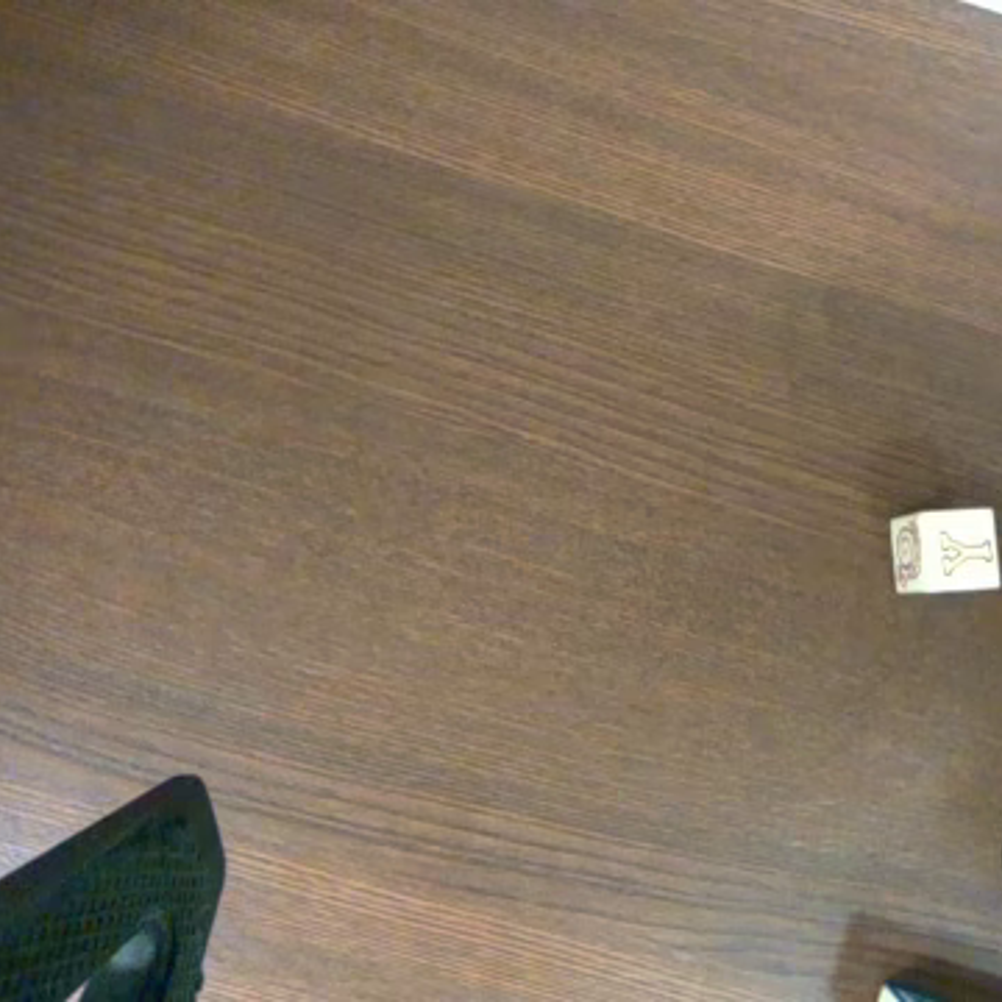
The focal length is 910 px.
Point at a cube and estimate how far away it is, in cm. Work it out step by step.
Location: (942, 541)
Opposite edges: (895, 554), (995, 548)
Span in the image = √((995 − 895)² + (554 − 548)²) = 100 px
Actual span ≈ 3.7 cm
Distance = focal length × actual span / span in the image = 910 × 3.7 / 100 = 33.7 cm
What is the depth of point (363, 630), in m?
0.350
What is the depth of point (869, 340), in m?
0.382
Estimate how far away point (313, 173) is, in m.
0.373
